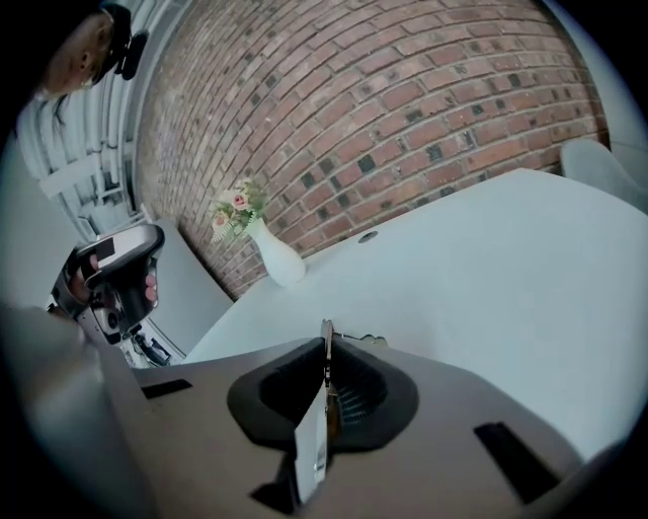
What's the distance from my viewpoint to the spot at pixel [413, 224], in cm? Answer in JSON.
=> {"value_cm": 32.9}
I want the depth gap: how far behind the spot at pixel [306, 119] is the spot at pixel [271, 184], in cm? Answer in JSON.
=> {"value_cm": 16.1}
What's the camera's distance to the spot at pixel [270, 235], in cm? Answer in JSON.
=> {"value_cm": 41.6}
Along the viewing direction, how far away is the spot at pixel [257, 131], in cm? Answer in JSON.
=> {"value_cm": 42.2}
